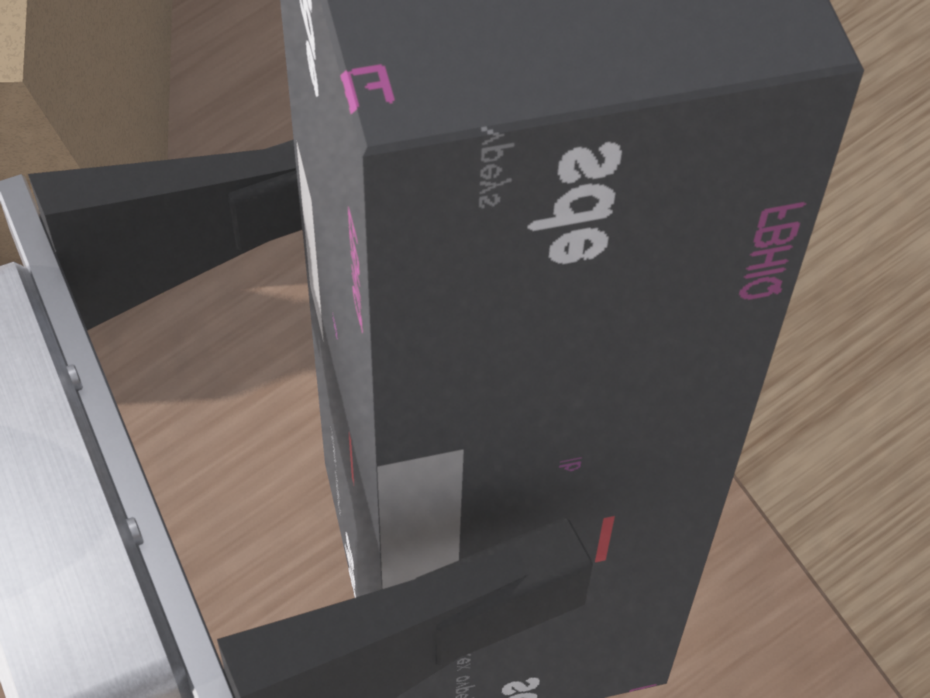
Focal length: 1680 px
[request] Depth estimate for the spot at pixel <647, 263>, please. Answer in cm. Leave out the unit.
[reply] 24.5
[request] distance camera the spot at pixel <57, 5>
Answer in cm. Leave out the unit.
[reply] 55.0
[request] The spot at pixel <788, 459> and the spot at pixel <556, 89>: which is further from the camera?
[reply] spot at pixel <788, 459>
